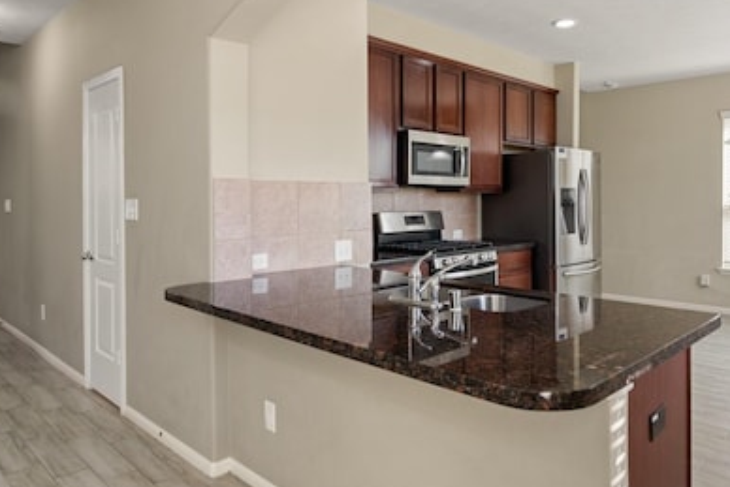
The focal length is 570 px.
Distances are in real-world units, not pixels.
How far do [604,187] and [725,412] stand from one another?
13.0ft

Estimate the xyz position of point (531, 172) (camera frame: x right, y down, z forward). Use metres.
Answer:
(1.47, -0.63, 4.84)

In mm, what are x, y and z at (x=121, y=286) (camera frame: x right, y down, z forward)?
(-1381, 232, 3474)

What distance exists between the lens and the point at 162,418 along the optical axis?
10.3 ft

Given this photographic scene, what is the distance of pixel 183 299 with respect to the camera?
238 centimetres

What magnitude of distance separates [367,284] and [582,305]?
95 cm

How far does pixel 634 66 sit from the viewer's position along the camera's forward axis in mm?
5339

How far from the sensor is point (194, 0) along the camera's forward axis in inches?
106

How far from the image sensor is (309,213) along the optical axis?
3.01 metres

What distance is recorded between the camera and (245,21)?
254 centimetres

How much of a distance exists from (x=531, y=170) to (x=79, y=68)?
351cm

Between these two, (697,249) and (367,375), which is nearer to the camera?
(367,375)

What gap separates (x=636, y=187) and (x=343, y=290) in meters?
5.29

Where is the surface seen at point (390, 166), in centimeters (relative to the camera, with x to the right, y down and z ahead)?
(19, -55, 397)

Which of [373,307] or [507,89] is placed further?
[507,89]

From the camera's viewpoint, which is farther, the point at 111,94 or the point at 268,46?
the point at 111,94

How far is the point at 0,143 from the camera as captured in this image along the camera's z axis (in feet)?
18.5

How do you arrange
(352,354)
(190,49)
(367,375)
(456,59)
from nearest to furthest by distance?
(352,354) < (367,375) < (190,49) < (456,59)

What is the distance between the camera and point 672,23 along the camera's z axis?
3.92 metres

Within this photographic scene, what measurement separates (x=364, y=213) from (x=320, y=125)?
1.87 ft

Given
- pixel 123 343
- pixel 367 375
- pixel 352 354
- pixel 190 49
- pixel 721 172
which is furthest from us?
pixel 721 172

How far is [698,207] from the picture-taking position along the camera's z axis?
5.96 meters

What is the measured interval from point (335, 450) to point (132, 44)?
248cm
